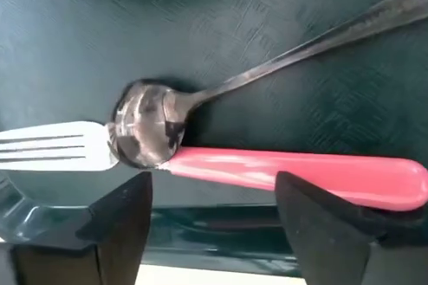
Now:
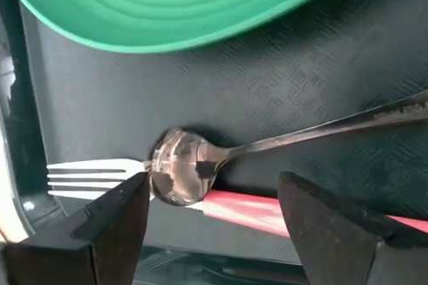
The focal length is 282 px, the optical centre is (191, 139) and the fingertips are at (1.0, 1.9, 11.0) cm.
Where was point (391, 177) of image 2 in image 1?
[338, 103]
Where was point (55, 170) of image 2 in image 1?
out of view
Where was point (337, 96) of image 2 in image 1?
[282, 23]
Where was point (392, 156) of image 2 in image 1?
[340, 80]
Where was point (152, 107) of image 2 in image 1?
[94, 59]
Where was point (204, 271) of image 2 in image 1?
[182, 230]
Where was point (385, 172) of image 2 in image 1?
[334, 98]
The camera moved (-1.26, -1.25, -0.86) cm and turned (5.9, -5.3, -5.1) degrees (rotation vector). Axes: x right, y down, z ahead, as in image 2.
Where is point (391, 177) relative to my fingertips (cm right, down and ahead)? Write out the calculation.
In image 1: (338, 103)
Lens distortion: small
Without the rotation = (338, 103) rotated by (-5.9, 5.3, 5.1) degrees = (373, 146)
Shift in y = 146 − 177 = -31 px
Pixels from centre = 146 − 139 = 7 px
Depth = (focal length × move down − pixels from centre × move ahead) / shift = (282 × (-1.25) − 7 × (-0.86)) / (-31) = (-352.5 − (-6.02)) / (-31) = -346.48 / (-31) = 11.2 cm
Right of the camera ≈ 8.1 cm
Down from the camera ≈ 1.5 cm
From the fingertips = (right, down, depth) − fingertips = (8.1, 1.5, 11.2) − (1.0, 1.9, 11.0) = (7.1, -0.4, 0.2) cm
Between the fingers? no
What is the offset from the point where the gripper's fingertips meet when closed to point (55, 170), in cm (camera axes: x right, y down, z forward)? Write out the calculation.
In image 1: out of view, so can't triangulate
Depth by eye ≈ 21.1 cm
Right of the camera = (x − centre x) × depth / focal length = (55 − 191) × 21.1 / 282 = -10.2 cm
Down from the camera = (y − centre y) × depth / focal length = (170 − 139) × 21.1 / 282 = 2.3 cm
From the fingertips = (right, down, depth) − fingertips = (-10.2, 2.3, 21.1) − (1.0, 1.9, 11.0) = (-11.2, 0.4, 10.1) cm
Between the fingers? no
